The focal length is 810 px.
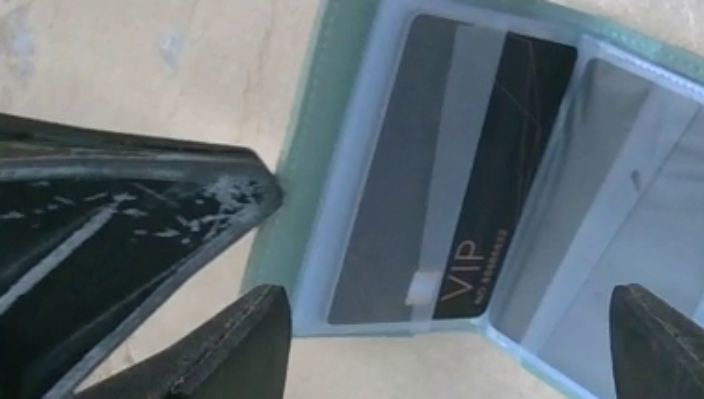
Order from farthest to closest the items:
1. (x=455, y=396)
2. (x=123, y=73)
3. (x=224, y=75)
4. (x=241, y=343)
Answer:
(x=123, y=73) > (x=224, y=75) > (x=455, y=396) > (x=241, y=343)

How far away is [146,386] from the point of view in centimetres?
9.9

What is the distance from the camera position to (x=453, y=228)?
221 millimetres

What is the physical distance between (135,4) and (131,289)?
0.19 meters

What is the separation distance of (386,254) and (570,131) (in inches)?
2.57

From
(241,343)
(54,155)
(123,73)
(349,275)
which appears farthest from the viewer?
(123,73)

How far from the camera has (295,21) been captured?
0.957ft

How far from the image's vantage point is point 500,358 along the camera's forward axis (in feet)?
0.82

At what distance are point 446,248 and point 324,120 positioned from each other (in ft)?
0.19

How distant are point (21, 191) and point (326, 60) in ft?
0.22

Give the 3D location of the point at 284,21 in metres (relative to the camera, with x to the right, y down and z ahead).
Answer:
(-0.023, -0.063, 0.295)

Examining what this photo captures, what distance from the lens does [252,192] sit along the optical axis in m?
0.19

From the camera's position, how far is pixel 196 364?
105mm

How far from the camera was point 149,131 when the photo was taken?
350mm

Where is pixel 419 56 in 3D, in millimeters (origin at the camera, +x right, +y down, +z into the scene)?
(16, -33, 188)

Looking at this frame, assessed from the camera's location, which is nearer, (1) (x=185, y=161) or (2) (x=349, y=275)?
(1) (x=185, y=161)

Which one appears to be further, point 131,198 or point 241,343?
point 131,198

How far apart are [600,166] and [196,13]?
176 millimetres

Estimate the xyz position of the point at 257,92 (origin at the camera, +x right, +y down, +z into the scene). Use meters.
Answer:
(-0.034, -0.039, 0.307)

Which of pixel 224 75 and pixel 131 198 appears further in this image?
pixel 224 75

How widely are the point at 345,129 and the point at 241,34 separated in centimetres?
13.5

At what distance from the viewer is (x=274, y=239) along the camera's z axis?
19.6 cm

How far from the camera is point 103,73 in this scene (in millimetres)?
367
